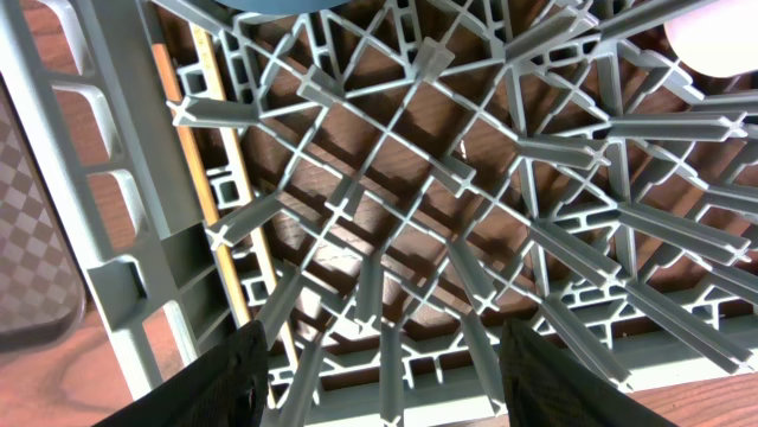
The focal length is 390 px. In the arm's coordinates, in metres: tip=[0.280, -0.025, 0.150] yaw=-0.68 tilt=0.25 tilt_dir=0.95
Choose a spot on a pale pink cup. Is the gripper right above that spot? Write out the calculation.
Pale pink cup: pixel (723, 34)
Spot straight below the gripper: (380, 220)
Gap right in the picture ≈ 0.167 m
Gap up in the picture ≈ 0.103 m
Picture right, in the arm's axes = (cos(yaw), sin(yaw)) = (cos(-0.68), sin(-0.68)) = (0.778, -0.629)
Picture up, in the arm's axes = (-sin(yaw), cos(yaw)) = (0.629, 0.778)
Move = gap right * picture right + gap up * picture up = 0.167 * (0.778, -0.629) + 0.103 * (0.629, 0.778) = (0.195, -0.025) m
Target = tip + move = (0.280, -0.025) + (0.195, -0.025) = (0.475, -0.050) m
Distance to move = sqrt(0.195^2 + (-0.025)^2) = 0.197 m
Lined up (within 0.02 m)? 0.197 >= 0.02, so no
